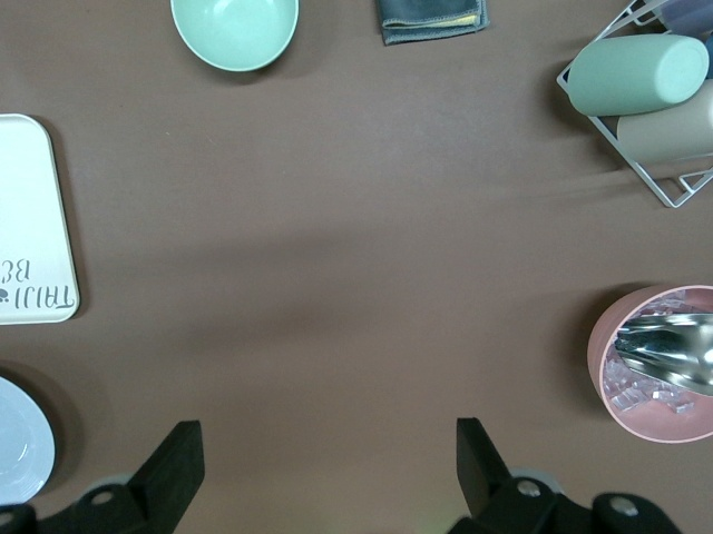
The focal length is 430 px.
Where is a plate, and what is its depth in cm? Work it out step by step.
Position in the image: (38, 283)
Opposite edges: (39, 124), (39, 322)
Span in pixels = 322 - 124 = 198 px
True span ≈ 25.7 cm
Distance from the camera = focal length × true span / span in pixels = 430 × 25.7 / 198 = 55.8 cm
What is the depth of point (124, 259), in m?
0.562
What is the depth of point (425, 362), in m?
0.590
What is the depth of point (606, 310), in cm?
54.6
